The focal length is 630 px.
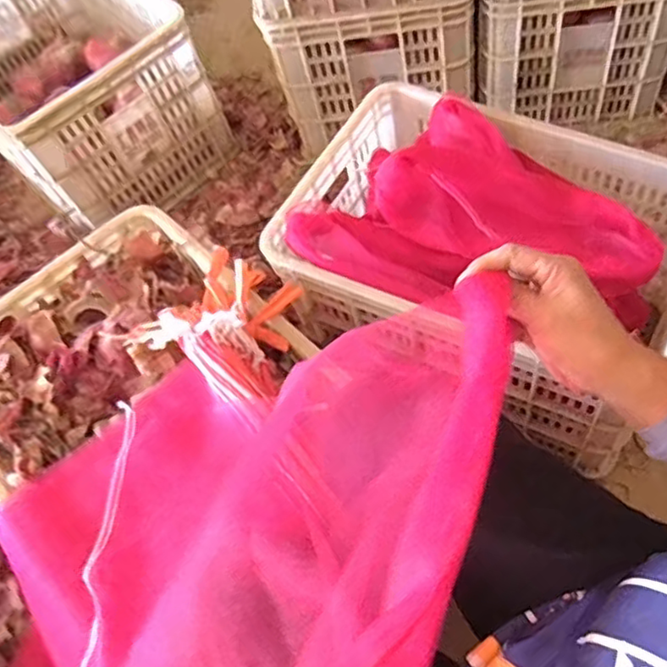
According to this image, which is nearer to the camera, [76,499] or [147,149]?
[76,499]

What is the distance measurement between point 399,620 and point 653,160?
710mm

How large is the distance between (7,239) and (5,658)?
2.550 ft

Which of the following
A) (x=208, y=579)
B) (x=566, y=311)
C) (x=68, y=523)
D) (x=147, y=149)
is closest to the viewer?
(x=566, y=311)

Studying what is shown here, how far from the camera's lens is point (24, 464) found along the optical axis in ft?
2.469

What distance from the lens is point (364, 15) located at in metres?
1.064

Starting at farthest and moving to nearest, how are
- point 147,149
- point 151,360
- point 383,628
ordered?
point 147,149 > point 151,360 > point 383,628

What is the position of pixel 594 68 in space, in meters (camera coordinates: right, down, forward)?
(0.478, -0.475, 1.112)

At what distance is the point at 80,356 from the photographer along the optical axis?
826mm

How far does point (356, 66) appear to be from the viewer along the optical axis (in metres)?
1.138

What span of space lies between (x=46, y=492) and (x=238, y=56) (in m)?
1.195

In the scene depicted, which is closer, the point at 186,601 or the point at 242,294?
the point at 186,601

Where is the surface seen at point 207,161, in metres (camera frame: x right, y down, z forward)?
(-0.229, -0.330, 1.320)

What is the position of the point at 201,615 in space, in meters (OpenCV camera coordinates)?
(-0.095, 0.213, 0.476)

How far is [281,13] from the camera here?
41.93 inches

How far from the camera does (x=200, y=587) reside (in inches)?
18.87

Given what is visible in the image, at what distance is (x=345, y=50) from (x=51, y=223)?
618mm

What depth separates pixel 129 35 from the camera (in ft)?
4.685

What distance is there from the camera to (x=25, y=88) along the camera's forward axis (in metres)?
1.425

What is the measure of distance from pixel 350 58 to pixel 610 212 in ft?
1.907

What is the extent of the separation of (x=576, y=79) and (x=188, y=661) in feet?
3.662

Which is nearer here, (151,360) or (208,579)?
(208,579)

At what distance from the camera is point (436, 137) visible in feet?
2.864
